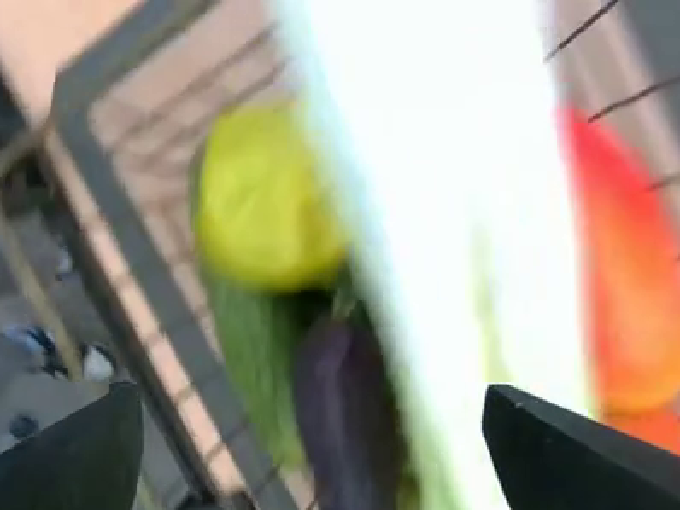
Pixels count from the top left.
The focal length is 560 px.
Query: If you reflected this image in a mirror held along its bottom edge, would the reflection show the orange-red pepper @ (624, 292) to the left or right of the leek @ (445, 222)?
Result: right
Query: Suppose the orange-red pepper @ (624, 292) and the eggplant @ (345, 446) swapped spots. In the image, which side of the eggplant @ (345, 446) would the orange-red pepper @ (624, 292) then be on: right or left?
Result: left
Query: If the gripper traveled in a straight line from the camera to each object, which trip would be shorter, the eggplant @ (345, 446) or the leek @ (445, 222)?
Result: the leek
Query: A gripper starting at the camera moves straight at a fixed speed. Which of the leek @ (445, 222) or the eggplant @ (345, 446) takes less time to reach?
Result: the leek
